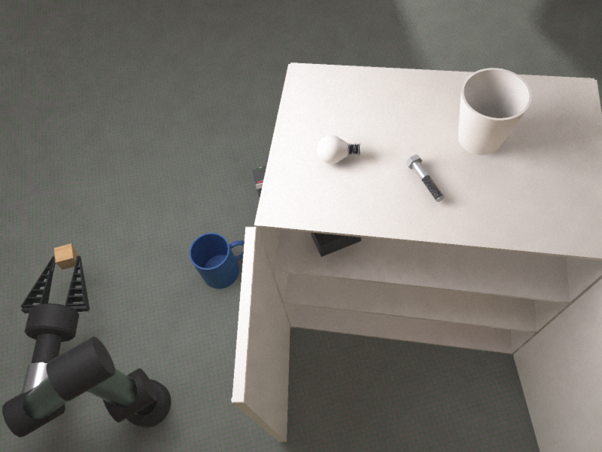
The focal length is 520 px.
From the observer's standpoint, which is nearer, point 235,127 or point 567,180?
point 567,180

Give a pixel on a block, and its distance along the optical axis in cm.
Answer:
(65, 256), 100.4 cm

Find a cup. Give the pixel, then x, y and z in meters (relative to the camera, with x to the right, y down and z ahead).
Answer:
[491,102], at (0.253, -0.164, 0.687)

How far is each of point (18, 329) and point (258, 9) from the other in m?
1.071

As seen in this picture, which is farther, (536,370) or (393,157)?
(536,370)

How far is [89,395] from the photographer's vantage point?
1.039 meters

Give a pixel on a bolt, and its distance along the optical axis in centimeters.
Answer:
(424, 177), 66.9 centimeters

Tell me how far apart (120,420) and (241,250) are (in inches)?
16.80

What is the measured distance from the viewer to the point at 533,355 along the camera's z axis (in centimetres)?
90.5

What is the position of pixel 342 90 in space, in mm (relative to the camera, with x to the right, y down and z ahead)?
(61, -201, 767)

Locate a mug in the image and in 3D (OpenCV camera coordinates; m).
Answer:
(214,255), at (-0.193, 0.064, 1.150)

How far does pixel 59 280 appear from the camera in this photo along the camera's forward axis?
3.820ft

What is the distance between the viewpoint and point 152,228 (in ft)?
3.963

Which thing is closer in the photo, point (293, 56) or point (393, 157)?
point (393, 157)

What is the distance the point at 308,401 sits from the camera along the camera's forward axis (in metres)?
1.001

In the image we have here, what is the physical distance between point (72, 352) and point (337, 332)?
51.0cm

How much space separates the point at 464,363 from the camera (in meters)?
1.010

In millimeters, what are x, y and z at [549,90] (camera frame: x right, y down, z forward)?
(354, -193, 736)

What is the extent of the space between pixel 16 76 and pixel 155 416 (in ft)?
3.526

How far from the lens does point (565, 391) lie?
2.612 feet

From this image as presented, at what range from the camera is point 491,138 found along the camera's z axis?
65.2cm
